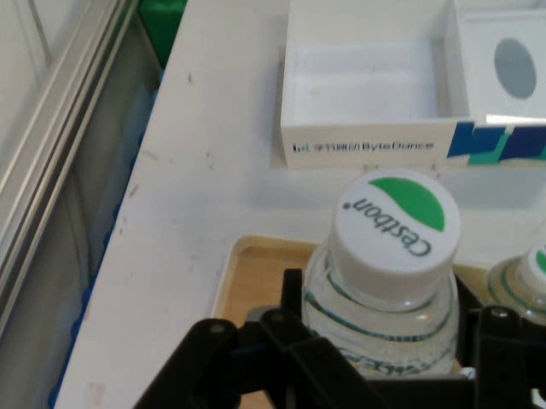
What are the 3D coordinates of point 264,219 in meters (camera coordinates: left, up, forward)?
(0.011, -0.017, 0.582)

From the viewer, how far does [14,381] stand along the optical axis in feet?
2.578

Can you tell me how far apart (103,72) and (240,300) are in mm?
473

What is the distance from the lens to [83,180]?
0.929 m

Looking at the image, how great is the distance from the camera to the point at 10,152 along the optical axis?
2.297 feet

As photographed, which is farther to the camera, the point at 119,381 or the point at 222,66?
the point at 222,66

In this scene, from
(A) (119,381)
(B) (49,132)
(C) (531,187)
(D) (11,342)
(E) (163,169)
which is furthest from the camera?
(D) (11,342)

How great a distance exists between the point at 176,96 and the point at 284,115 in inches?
8.12

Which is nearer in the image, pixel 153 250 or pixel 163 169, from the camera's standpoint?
pixel 153 250

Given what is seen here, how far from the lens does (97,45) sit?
796 millimetres

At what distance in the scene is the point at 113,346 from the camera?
1.746ft

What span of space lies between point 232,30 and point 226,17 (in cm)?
2.9

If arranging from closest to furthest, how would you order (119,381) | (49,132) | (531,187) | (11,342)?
1. (119,381)
2. (531,187)
3. (49,132)
4. (11,342)

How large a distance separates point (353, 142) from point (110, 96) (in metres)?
0.620

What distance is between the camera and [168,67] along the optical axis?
2.371 ft

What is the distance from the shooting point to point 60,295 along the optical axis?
2.945 ft

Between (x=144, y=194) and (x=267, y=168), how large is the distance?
151 millimetres

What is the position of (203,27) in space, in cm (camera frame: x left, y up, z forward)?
(10.1, 25.7, 75.3)

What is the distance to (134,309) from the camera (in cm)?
54.9

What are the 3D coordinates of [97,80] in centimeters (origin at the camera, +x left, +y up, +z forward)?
(26.9, 19.0, 79.6)

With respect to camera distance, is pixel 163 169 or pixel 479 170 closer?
pixel 479 170

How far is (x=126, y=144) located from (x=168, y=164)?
19.68 inches

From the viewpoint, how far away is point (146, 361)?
519mm
